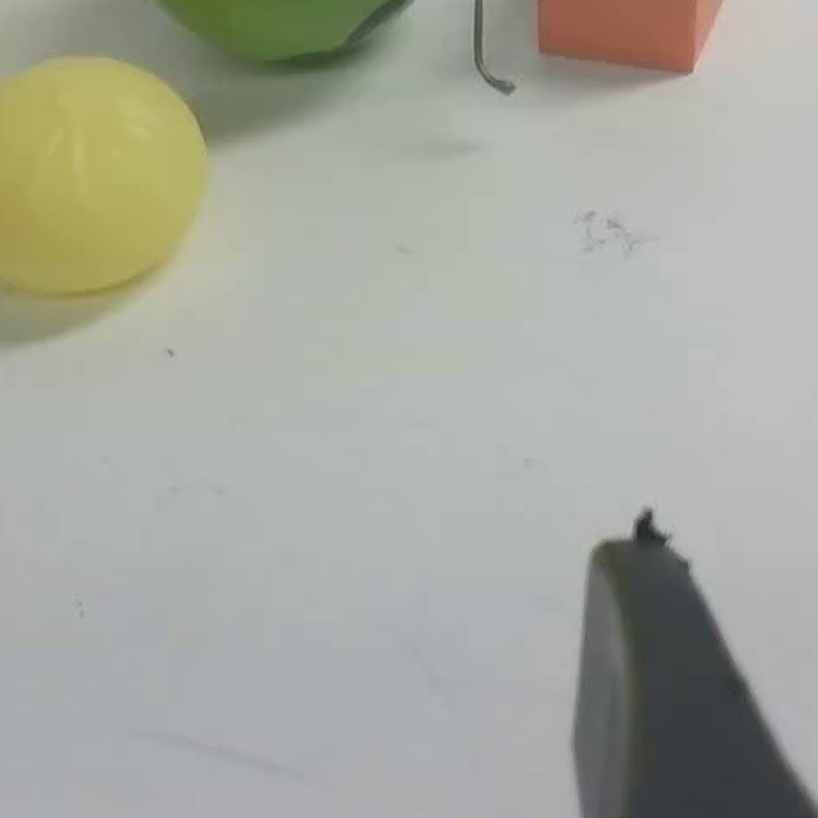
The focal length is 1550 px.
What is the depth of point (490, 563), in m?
0.268
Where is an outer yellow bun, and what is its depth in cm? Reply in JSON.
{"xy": [72, 185], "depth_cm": 31.0}
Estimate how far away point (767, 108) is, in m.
0.335
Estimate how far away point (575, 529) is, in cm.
26.9
